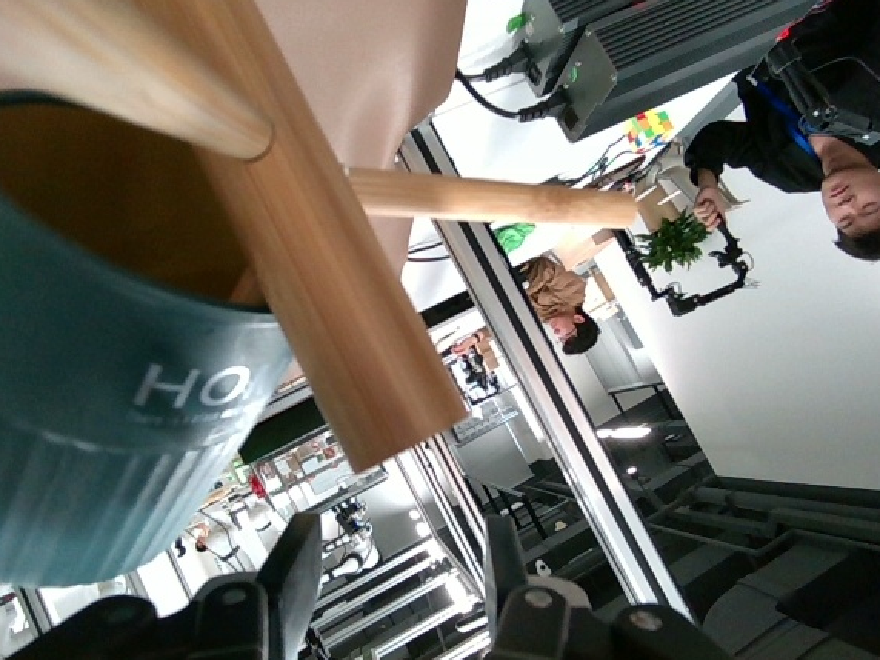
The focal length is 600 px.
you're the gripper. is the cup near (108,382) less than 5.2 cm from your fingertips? no
